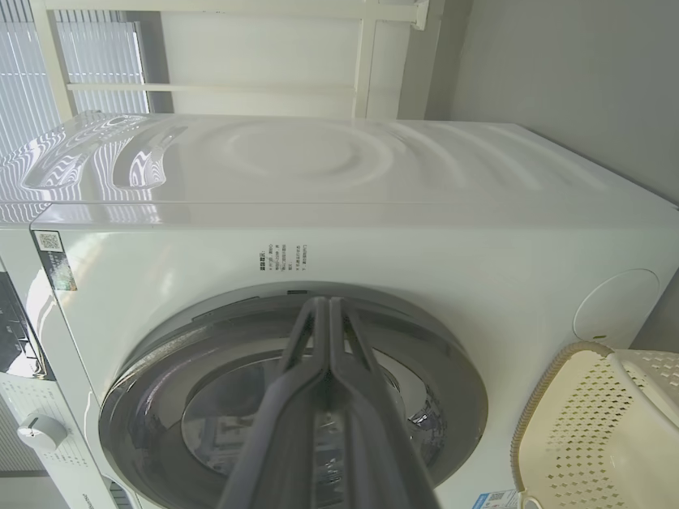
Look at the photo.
> I'd like the distance from the camera to the surface at <577, 243>.
roughly 0.436 metres
> What's the camera's distance to the surface at <245, 137>?
roughly 0.620 metres
> Camera distance of the machine at <447, 213>?
roughly 0.428 metres
> how far away is the surface at <607, 135> from the camera in this shot
roughly 0.622 metres
> depth of the surface at <80, 47>
roughly 1.136 metres
> How far from the camera would you say the surface at <281, 71> is?
roughly 1.250 metres
> the depth at the surface at <78, 450>?
roughly 0.508 metres
